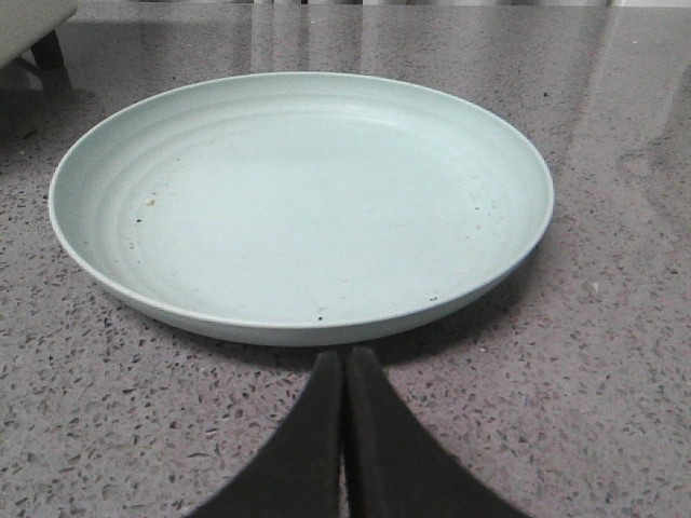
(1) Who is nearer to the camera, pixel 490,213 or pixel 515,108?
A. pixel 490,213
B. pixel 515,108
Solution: A
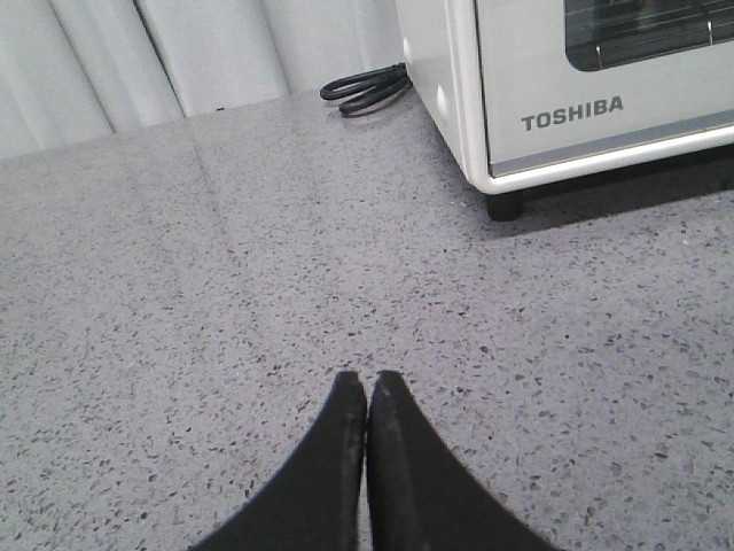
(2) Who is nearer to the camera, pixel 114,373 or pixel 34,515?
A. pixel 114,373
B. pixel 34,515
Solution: B
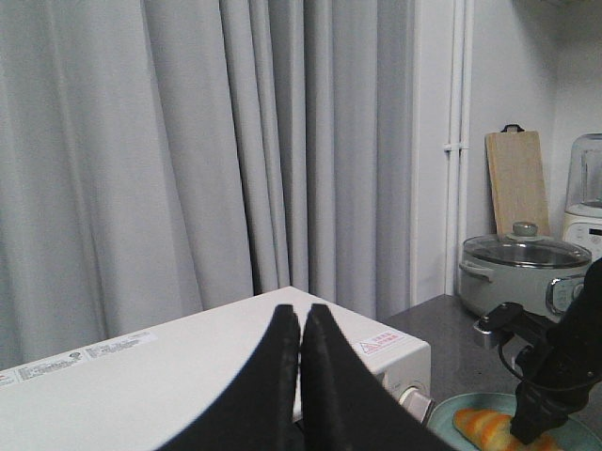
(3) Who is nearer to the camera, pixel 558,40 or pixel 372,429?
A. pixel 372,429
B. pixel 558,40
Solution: A
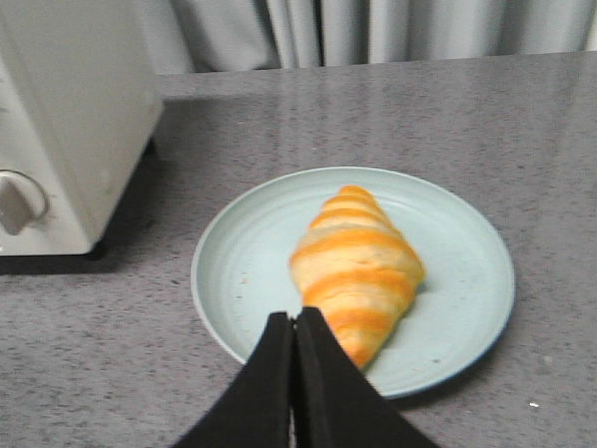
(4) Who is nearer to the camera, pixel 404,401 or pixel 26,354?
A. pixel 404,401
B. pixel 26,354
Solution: A
